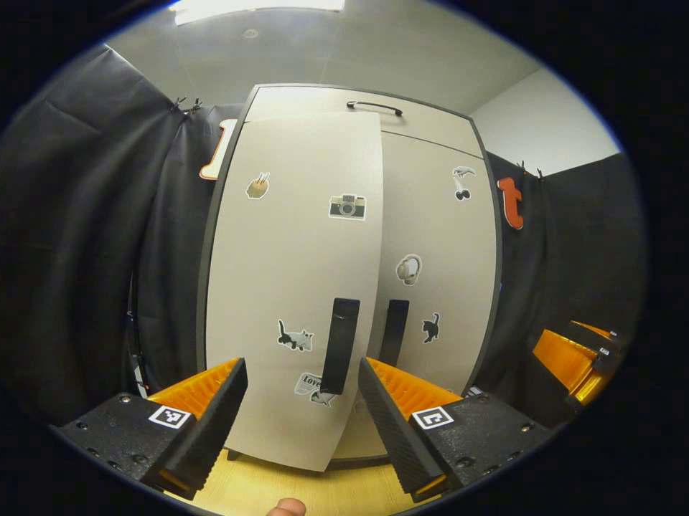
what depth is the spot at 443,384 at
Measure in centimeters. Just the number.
32.7
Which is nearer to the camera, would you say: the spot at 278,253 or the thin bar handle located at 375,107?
spot at 278,253
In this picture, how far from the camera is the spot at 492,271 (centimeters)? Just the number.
36.0
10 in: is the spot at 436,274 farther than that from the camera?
yes
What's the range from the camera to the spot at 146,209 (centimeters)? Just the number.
56.0
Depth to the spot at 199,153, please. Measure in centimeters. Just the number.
68.0
